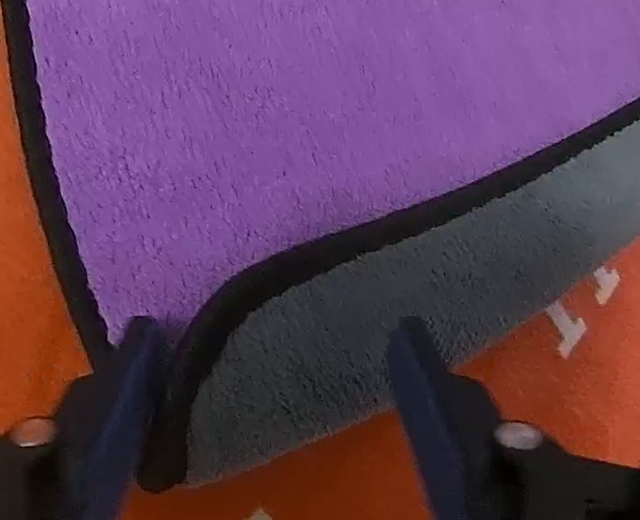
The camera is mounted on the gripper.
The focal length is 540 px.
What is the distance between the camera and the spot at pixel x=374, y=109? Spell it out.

sixteen centimetres

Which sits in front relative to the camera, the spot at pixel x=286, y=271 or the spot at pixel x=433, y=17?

the spot at pixel x=286, y=271

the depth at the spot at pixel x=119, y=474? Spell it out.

eight centimetres

